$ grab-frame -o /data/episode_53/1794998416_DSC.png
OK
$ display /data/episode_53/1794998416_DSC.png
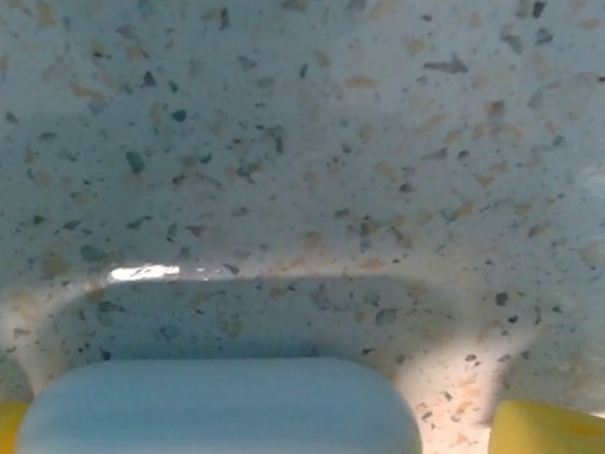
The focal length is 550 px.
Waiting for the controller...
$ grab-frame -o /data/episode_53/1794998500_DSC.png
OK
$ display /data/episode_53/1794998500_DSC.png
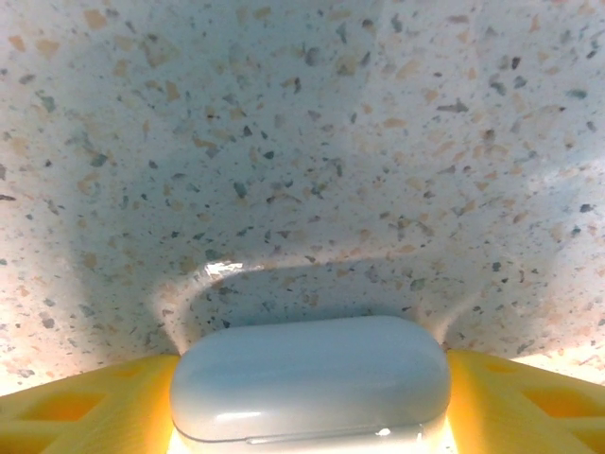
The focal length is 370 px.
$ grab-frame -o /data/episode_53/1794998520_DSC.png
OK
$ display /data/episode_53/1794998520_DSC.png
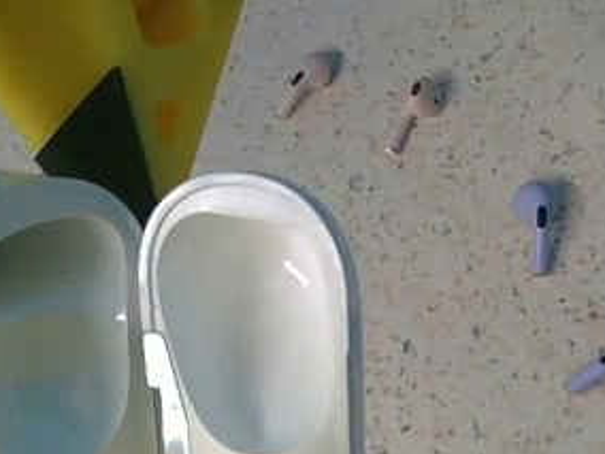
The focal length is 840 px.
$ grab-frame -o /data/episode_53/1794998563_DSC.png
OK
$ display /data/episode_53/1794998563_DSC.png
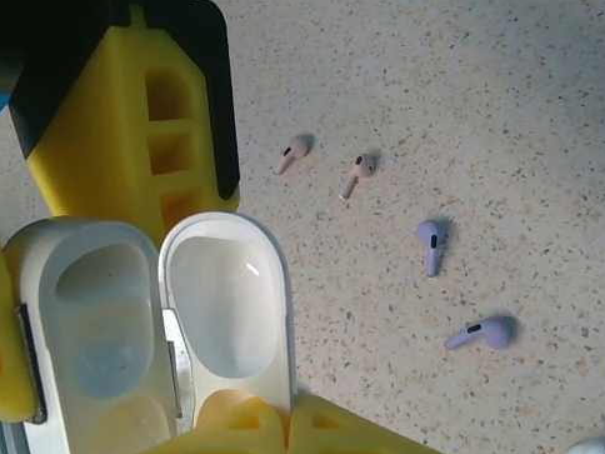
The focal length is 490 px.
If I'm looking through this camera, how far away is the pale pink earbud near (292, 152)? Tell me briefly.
About 13.8 inches from the camera.
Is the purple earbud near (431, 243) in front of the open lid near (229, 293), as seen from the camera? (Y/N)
N
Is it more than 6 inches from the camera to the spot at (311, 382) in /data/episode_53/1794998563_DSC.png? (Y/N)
Y
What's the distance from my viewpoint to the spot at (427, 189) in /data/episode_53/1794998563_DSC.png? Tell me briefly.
12.0 inches or so.
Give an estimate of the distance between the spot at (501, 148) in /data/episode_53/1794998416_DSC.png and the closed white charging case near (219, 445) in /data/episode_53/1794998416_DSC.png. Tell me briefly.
It comes to 2.2 inches.
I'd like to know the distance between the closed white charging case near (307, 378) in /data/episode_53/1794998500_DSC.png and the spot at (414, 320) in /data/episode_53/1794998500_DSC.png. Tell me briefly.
1.2 inches or so.
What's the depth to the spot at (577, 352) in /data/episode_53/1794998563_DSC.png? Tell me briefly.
Somewhere near 9.5 inches.
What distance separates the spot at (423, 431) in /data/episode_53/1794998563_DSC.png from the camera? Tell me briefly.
It's roughly 10.2 inches from the lens.
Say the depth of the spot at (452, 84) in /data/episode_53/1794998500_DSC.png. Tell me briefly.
2.5 inches.
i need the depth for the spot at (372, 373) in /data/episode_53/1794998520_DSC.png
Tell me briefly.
That's 12.1 inches.
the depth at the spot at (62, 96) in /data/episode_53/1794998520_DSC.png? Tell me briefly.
The depth is 4.3 inches.
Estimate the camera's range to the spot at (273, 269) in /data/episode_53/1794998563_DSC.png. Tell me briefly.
Its depth is about 3.0 inches.
